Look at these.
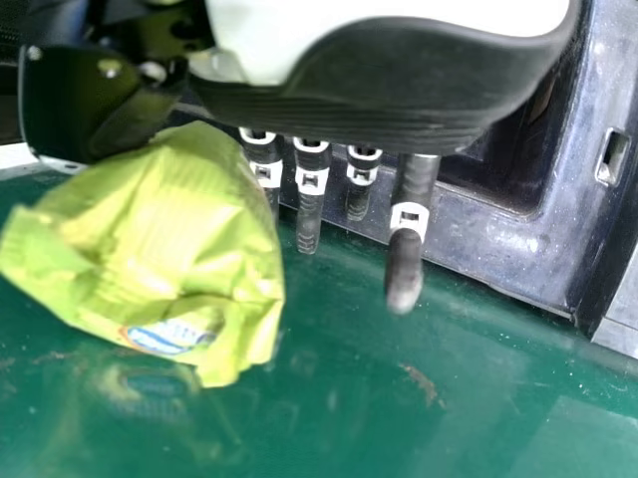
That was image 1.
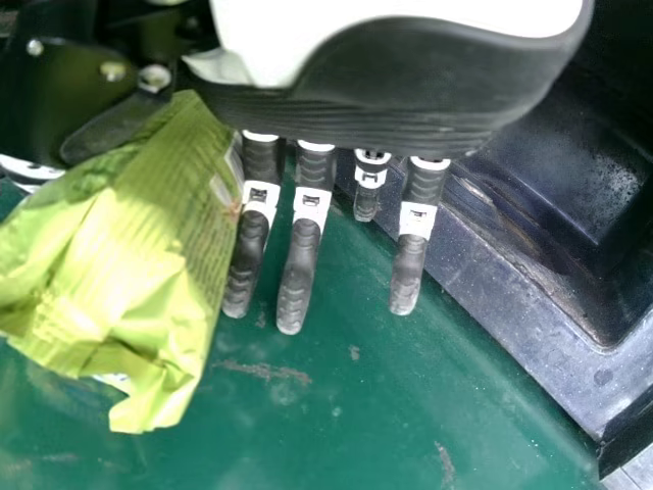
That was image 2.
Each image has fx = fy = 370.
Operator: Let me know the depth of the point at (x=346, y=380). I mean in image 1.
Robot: About 10.5 cm from the camera.
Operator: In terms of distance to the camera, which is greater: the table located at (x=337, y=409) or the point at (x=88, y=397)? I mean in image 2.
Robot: The table located at (x=337, y=409) is further.
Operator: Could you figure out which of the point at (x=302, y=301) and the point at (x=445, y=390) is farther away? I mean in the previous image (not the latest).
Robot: The point at (x=302, y=301) is further away.
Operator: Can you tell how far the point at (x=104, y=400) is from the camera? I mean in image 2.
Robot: Around 8.1 cm.
